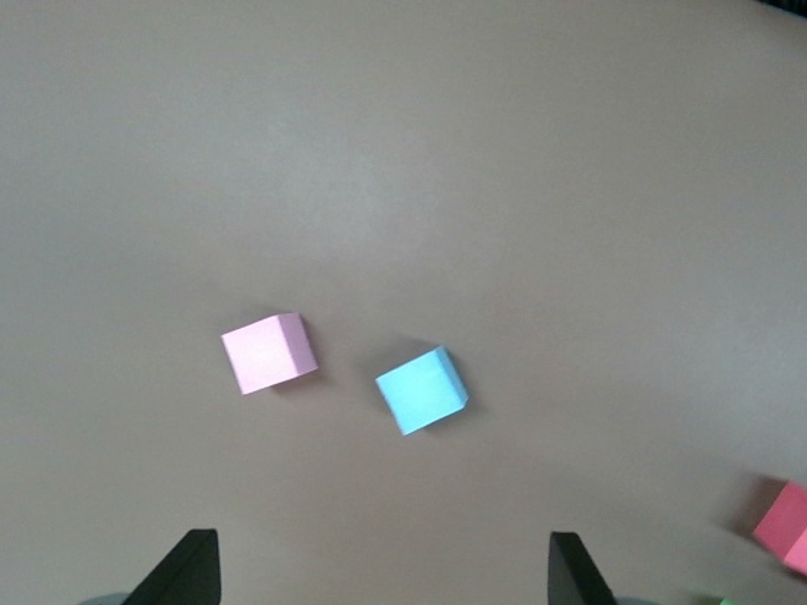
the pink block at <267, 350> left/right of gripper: Left
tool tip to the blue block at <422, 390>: 35.4 cm
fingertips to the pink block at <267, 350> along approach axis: 37.7 cm
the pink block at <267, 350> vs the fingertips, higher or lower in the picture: Higher
